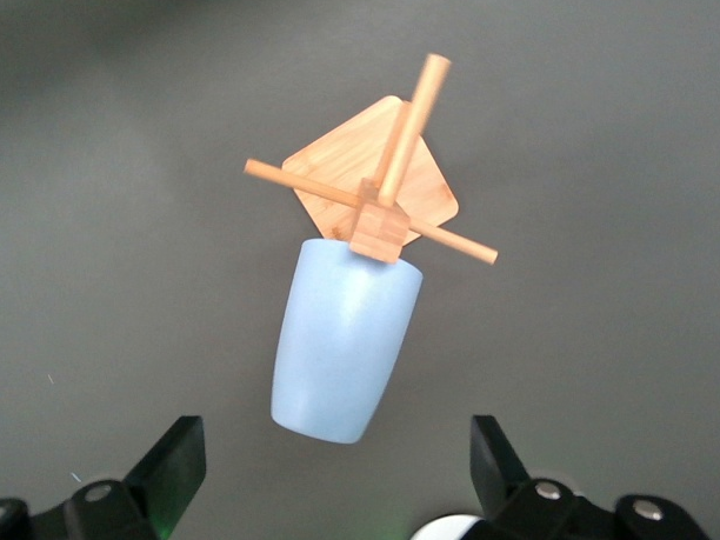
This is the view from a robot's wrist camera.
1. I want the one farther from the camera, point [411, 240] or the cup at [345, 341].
Point [411, 240].
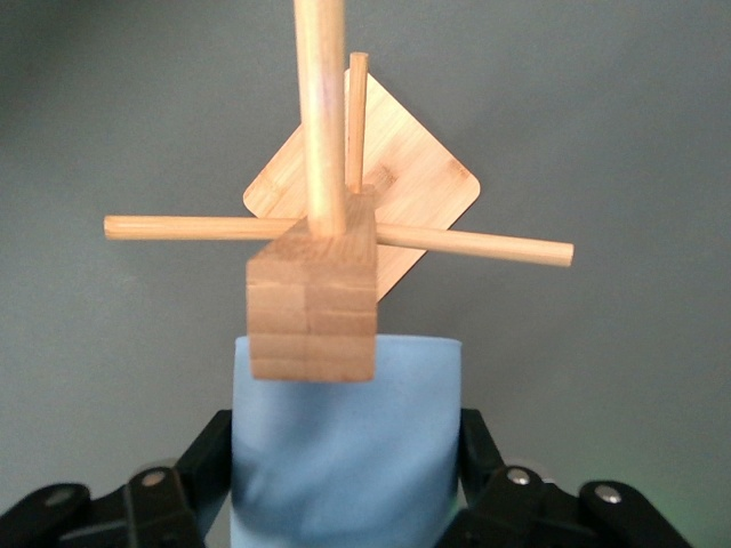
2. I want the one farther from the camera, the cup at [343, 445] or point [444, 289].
Point [444, 289].
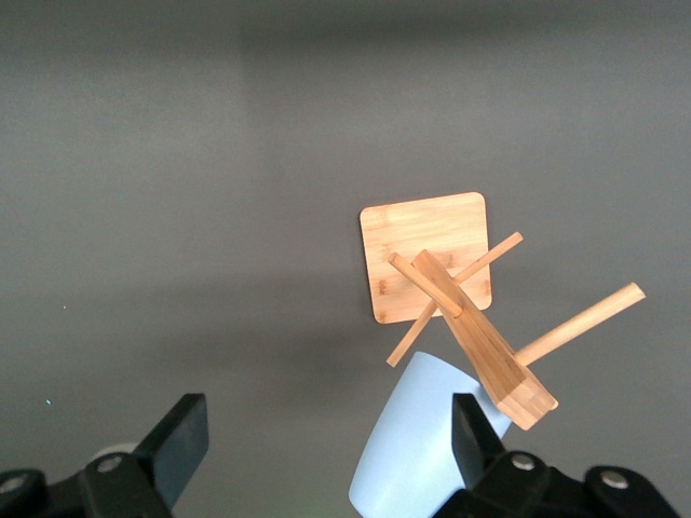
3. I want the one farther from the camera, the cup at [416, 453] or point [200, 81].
Point [200, 81].
